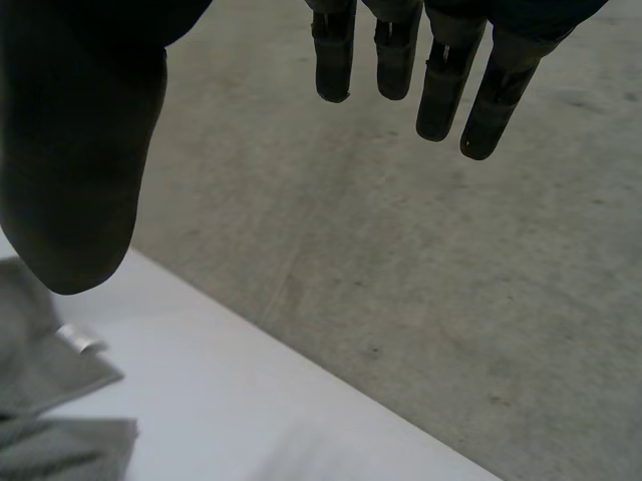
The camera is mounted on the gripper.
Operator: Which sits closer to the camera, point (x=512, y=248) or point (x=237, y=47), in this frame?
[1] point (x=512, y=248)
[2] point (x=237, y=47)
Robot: 1
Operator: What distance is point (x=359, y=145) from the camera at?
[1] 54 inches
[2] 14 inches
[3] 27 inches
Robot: 3
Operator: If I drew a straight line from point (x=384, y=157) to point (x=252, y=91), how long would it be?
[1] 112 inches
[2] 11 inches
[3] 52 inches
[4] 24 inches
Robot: 2
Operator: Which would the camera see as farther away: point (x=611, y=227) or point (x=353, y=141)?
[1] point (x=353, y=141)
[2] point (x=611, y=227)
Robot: 1
